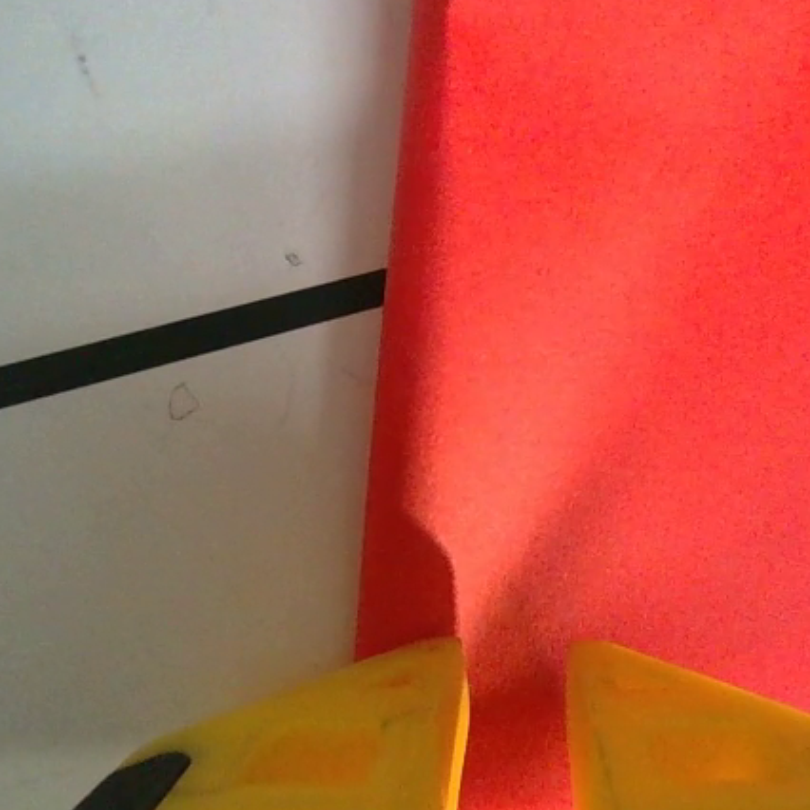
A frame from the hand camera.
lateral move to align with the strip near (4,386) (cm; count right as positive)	-5
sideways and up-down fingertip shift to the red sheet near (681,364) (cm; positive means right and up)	(2, 3)
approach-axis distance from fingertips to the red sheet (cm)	2
